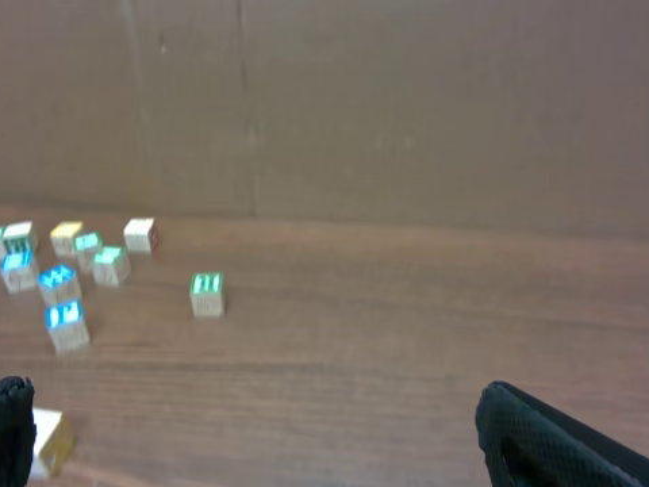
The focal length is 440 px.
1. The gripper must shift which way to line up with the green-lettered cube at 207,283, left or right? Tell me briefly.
Left, judging by the image.
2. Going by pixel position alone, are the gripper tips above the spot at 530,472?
Yes.
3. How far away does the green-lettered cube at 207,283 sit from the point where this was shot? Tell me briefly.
About 42.4 centimetres from the camera.
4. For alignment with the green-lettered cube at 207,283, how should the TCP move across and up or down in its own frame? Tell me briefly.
Move the gripper 6.0 centimetres left and 14.1 centimetres down.
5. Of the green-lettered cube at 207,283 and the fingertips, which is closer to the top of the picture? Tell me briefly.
The green-lettered cube at 207,283 is closer to the top edge than the fingertips.
